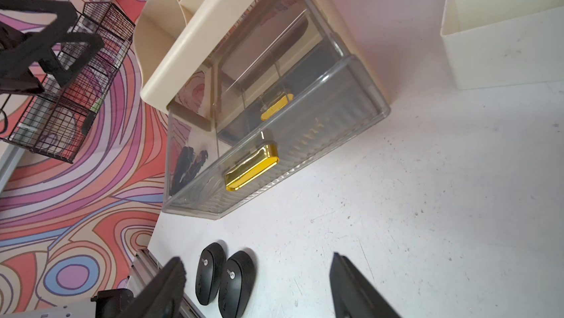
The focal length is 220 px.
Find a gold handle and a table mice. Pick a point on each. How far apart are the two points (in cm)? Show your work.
Gold handle: pixel (263, 158), depth ≈ 15.7 cm
Table mice: pixel (238, 272), depth ≈ 35.9 cm
Offset in the image plane ≈ 18.8 cm
Depth offset = 35.9 − 15.7 = 20.2 cm
Total distance = √(offset in the image plane² + depth offset²) = √(18.8² + 20.2²) = 27.6 cm
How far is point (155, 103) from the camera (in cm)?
25.3
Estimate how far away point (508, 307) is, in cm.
18.4
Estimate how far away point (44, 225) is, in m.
0.568
